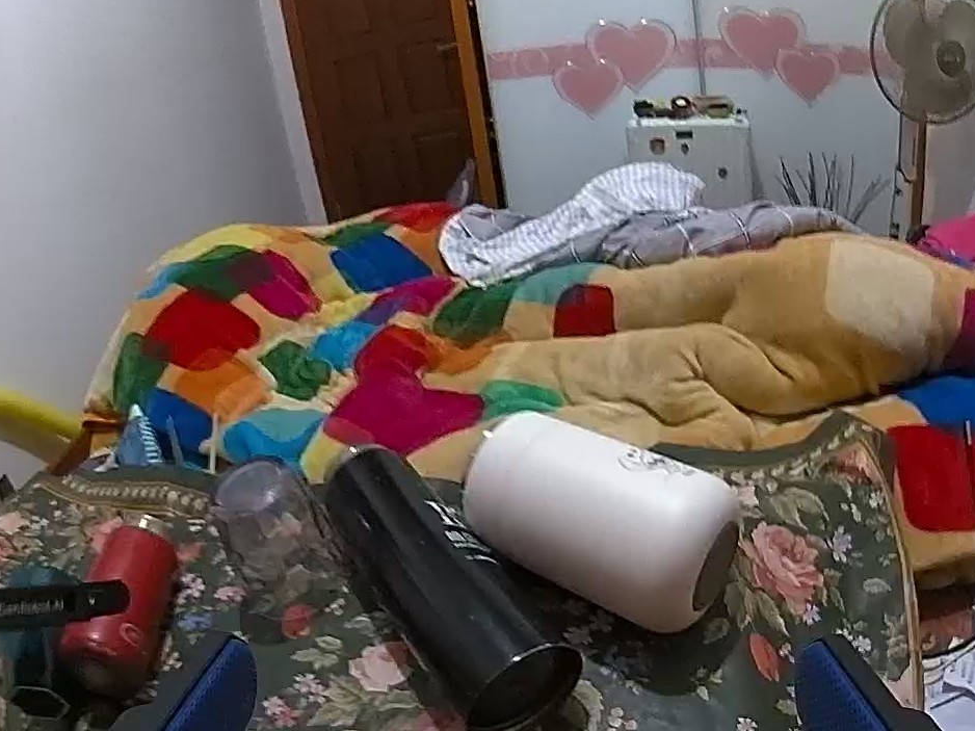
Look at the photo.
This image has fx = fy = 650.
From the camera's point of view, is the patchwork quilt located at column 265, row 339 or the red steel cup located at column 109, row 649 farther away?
The patchwork quilt is further away.
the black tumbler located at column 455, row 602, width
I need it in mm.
Maybe 59mm.
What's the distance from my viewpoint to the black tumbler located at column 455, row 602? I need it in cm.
Its depth is about 29.3cm.
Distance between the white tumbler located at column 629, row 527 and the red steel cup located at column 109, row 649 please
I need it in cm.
Straight line: 30.7cm.
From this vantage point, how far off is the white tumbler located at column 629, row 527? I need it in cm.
29.4cm, roughly.
